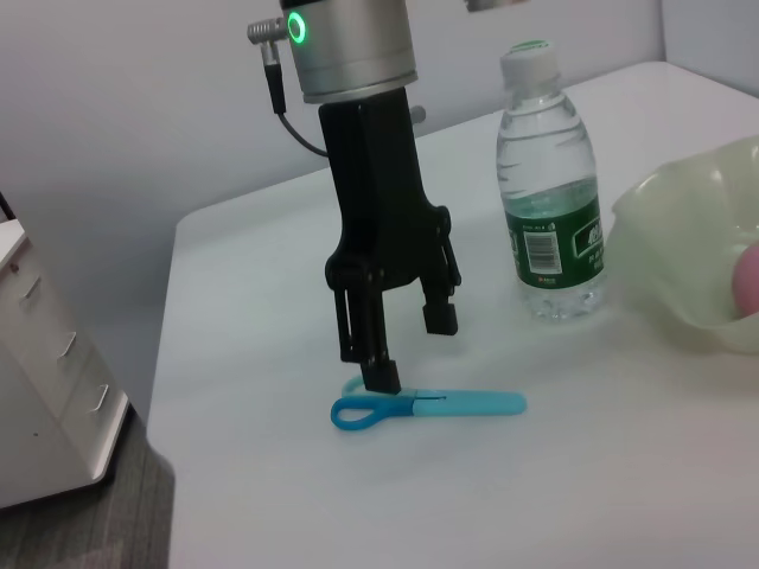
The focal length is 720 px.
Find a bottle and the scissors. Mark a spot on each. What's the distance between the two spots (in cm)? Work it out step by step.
Bottle: pixel (547, 213), depth ~ 44.3 cm
Scissors: pixel (426, 408), depth ~ 44.1 cm
Difference in the image plane ~ 14.1 cm
Depth difference = 44.3 - 44.1 = 0.2 cm
Straight-line distance = sqrt(difference in the image plane**2 + depth difference**2) = sqrt(14.1**2 + 0.2**2) = 14.1 cm
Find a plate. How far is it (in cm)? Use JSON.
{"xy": [694, 256], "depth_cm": 49.2}
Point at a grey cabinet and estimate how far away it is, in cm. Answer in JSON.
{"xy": [46, 381], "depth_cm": 152.6}
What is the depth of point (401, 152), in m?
0.379
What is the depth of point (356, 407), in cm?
46.3
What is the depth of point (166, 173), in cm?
81.2
